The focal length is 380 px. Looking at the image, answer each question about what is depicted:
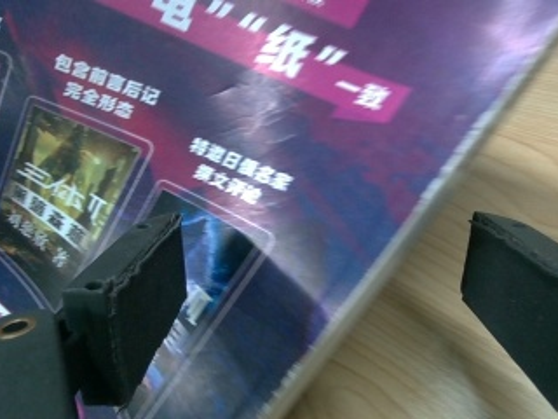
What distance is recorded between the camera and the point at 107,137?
13.0 cm

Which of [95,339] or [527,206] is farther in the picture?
[527,206]

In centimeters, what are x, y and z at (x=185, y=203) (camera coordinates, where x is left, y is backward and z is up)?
(2.9, -12.1, 0.2)

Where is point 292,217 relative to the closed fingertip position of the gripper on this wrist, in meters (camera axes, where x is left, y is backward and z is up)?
(0.009, 0.000, 0.006)

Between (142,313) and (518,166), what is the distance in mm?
154

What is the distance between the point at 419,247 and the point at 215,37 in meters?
0.106

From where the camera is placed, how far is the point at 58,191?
0.134 meters

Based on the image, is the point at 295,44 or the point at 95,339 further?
the point at 295,44

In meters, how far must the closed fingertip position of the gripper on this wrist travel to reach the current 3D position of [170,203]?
0.050

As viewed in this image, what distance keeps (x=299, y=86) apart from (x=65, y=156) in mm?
85

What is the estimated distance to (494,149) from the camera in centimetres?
16.3

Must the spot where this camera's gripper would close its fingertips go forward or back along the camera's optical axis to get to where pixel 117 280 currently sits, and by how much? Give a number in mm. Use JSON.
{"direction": "back", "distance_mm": 46}

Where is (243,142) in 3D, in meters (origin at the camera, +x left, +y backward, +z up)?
(0.011, -0.118, 0.021)

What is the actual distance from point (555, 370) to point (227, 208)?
8.8 cm

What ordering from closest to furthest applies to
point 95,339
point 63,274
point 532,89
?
point 95,339, point 63,274, point 532,89

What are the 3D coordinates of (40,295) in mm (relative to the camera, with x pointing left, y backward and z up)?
(82, -133, -30)

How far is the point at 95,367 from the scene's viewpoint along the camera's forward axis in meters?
0.064

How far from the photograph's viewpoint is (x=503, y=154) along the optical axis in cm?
16.0

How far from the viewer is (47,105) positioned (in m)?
0.136

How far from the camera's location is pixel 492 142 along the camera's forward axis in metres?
0.166

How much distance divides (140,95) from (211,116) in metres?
0.027

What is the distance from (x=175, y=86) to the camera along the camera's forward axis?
0.125m

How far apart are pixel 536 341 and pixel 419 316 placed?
65 millimetres

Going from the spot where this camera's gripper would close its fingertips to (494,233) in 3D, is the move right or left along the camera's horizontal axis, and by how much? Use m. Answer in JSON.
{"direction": "right", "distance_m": 0.032}

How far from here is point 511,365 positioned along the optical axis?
0.363 feet

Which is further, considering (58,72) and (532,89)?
(532,89)

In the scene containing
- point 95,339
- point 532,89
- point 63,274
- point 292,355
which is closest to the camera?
point 95,339
